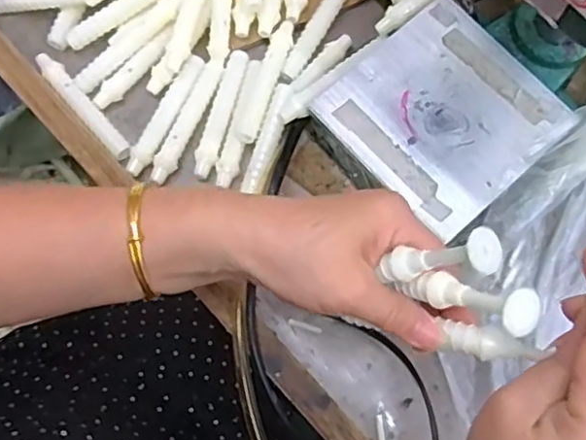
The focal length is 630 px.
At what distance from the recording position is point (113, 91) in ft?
1.432

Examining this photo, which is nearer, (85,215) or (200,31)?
(85,215)

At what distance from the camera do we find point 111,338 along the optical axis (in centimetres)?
47.4

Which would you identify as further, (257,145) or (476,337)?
(257,145)

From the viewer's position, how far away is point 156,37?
43.7 cm

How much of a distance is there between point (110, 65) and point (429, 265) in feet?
0.914

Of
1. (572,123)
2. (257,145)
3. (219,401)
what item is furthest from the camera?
(219,401)

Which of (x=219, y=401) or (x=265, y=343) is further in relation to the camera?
(x=219, y=401)

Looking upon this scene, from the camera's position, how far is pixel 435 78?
391mm

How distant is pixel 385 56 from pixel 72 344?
0.992 ft

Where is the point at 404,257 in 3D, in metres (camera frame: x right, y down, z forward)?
(0.050, 0.017, 0.281)

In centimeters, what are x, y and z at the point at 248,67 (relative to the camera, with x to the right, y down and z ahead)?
(-3.1, -10.5, 43.5)

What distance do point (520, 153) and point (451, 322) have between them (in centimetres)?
13.0

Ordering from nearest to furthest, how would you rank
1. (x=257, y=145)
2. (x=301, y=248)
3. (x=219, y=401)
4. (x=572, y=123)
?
(x=301, y=248), (x=572, y=123), (x=257, y=145), (x=219, y=401)

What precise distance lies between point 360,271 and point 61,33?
29.4 cm

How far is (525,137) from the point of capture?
0.377m

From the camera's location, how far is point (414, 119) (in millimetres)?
385

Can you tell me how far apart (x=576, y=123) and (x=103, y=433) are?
12.86 inches

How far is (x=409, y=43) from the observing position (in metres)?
0.399

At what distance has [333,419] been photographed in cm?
36.3

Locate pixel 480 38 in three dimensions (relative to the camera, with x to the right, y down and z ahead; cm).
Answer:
(11.9, -11.6, 39.5)

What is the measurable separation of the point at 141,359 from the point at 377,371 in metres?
0.178

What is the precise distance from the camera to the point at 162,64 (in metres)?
0.438
